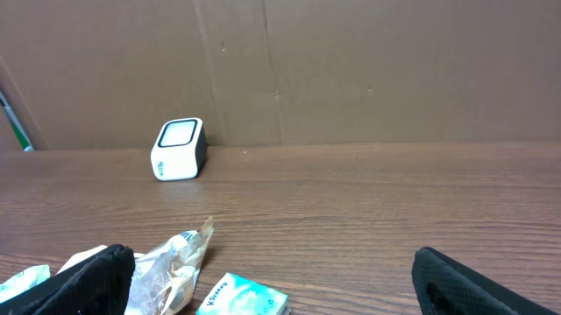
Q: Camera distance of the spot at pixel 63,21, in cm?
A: 65.9 cm.
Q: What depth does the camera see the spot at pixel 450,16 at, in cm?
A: 46.9 cm.
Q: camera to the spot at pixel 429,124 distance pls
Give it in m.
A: 0.556 m.
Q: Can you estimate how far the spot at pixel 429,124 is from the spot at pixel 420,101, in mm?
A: 53 mm.
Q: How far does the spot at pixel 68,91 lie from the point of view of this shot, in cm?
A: 75.0 cm.
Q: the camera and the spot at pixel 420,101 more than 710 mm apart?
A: No.
